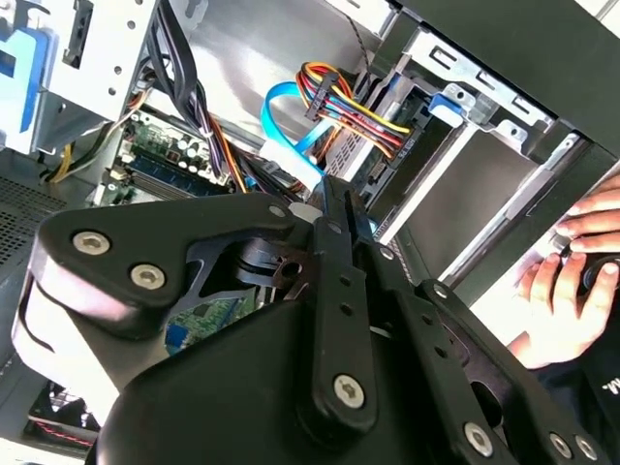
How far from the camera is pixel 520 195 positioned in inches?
7.88

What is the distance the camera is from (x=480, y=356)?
0.101 m

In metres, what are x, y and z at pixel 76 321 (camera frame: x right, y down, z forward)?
(-0.040, 0.016, 0.066)

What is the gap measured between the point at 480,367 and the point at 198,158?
0.962ft

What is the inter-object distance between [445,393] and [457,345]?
3.8 cm

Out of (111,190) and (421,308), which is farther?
(111,190)

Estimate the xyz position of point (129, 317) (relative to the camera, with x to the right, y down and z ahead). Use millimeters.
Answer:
(-31, 15, 65)

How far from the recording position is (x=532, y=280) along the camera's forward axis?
430 millimetres

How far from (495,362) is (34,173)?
1.249 feet

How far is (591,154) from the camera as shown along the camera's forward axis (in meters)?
0.183

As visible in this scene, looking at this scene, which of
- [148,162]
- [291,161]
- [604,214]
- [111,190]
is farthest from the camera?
[604,214]

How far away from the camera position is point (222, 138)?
27.9 cm

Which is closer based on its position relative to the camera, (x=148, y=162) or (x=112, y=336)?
(x=112, y=336)

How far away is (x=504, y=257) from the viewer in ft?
0.695

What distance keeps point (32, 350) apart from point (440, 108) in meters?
0.176

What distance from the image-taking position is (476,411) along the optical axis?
0.071 meters

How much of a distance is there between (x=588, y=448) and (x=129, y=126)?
13.59 inches

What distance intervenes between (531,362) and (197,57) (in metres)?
0.547

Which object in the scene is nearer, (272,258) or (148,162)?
(272,258)

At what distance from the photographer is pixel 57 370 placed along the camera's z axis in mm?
72

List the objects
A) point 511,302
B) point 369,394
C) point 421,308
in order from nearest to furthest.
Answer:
point 369,394
point 421,308
point 511,302

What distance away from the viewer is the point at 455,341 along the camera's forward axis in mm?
106

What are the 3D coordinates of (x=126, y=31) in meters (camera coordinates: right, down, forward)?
(-0.076, -0.083, 0.158)
